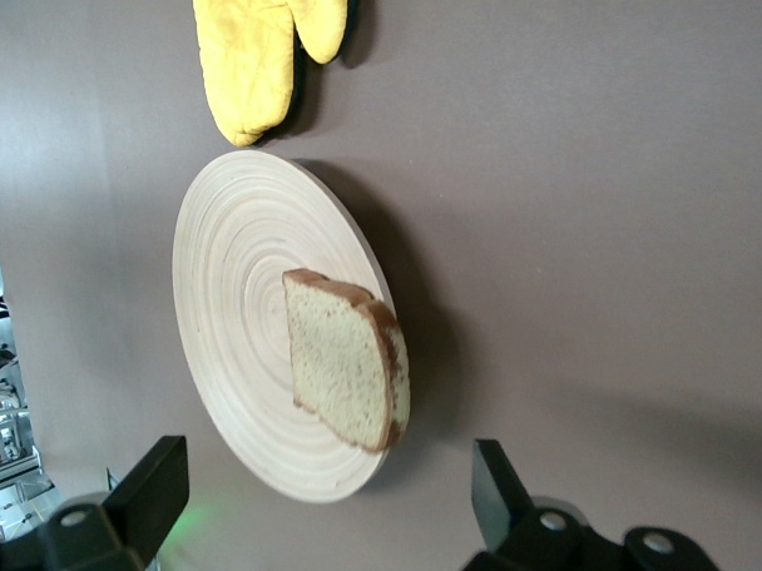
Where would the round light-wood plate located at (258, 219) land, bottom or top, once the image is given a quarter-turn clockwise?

top

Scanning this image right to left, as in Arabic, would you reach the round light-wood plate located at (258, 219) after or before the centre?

after

